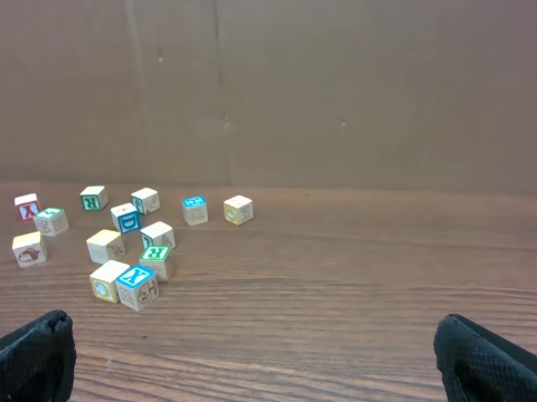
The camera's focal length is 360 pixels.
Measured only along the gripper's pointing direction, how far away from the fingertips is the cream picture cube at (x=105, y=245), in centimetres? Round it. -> 30 cm
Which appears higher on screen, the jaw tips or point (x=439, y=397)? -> the jaw tips
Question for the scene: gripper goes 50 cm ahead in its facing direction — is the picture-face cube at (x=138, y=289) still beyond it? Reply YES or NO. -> NO
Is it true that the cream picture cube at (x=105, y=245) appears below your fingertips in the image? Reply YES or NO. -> NO
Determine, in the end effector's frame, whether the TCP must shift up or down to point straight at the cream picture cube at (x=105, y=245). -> down
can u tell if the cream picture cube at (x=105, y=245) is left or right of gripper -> left
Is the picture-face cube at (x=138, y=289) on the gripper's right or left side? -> left
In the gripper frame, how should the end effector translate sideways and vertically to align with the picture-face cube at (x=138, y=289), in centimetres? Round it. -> left: 13 cm, then down: 16 cm
